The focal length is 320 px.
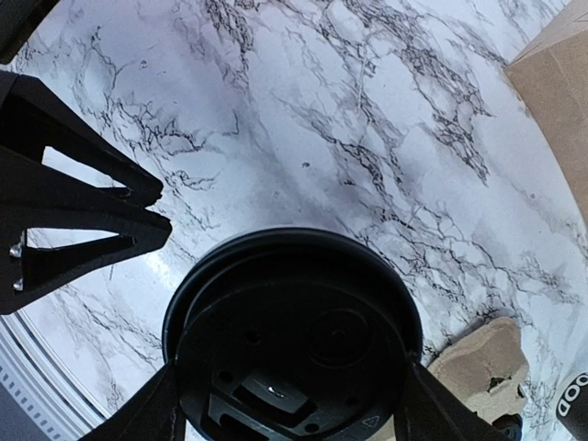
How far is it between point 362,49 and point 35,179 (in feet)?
0.71

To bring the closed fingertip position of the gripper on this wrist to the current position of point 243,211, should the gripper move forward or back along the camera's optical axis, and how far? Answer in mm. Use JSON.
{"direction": "forward", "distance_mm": 120}

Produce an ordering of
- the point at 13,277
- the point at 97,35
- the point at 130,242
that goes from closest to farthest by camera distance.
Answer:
the point at 13,277 → the point at 130,242 → the point at 97,35

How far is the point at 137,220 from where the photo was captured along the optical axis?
0.11 metres

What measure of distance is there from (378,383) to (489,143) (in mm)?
215

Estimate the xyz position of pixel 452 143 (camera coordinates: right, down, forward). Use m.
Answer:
(0.124, -0.056, 0.212)

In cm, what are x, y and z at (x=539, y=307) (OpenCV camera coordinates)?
(24.0, 8.5, 22.6)

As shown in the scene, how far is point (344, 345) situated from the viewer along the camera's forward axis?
3.23 inches

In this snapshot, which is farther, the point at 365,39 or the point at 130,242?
the point at 365,39

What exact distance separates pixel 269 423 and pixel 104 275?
0.19m

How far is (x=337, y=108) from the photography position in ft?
0.69

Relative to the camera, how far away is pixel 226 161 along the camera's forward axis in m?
0.21

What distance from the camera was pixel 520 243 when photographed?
0.722 feet

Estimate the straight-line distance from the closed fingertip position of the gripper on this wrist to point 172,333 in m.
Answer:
0.04

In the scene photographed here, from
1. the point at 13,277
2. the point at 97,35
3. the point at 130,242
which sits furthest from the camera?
the point at 97,35

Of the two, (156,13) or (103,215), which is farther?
(156,13)

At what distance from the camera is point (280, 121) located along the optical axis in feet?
0.69

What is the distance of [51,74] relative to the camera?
0.657ft

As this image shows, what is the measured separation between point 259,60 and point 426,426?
22.4 centimetres

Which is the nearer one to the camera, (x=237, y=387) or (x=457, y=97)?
(x=237, y=387)

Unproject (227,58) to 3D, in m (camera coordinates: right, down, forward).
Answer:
(-0.042, -0.113, 0.204)

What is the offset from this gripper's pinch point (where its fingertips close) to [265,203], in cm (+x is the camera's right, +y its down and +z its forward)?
(-1.5, -6.1, 11.9)

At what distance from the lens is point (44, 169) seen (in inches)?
2.93

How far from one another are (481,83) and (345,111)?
4.84 inches

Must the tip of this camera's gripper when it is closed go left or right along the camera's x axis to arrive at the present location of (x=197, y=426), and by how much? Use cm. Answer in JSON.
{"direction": "left", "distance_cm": 3.0}

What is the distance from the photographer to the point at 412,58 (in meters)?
0.21

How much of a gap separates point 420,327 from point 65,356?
290mm
